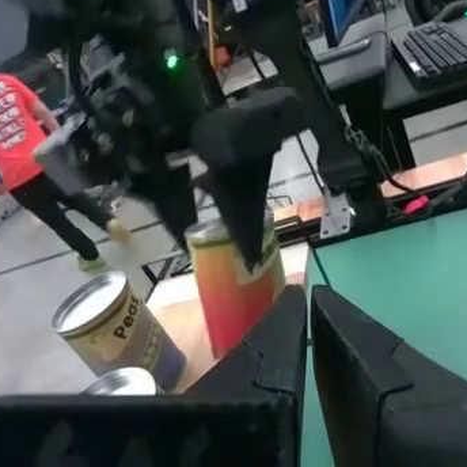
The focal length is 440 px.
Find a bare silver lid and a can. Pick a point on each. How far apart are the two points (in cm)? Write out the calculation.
Bare silver lid: pixel (90, 302), depth: about 35.4 cm
Can: pixel (105, 323), depth: about 33.3 cm
Gap across the image: about 2.4 cm
Depth gap = 35.4 - 33.3 = 2.1 cm
Total distance = sqrt(gap across the image^2 + depth gap^2) = sqrt(2.4^2 + 2.1^2) = 3.2 cm
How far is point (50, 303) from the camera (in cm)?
304.1
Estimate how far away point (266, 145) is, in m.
0.241
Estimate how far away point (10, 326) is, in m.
3.009
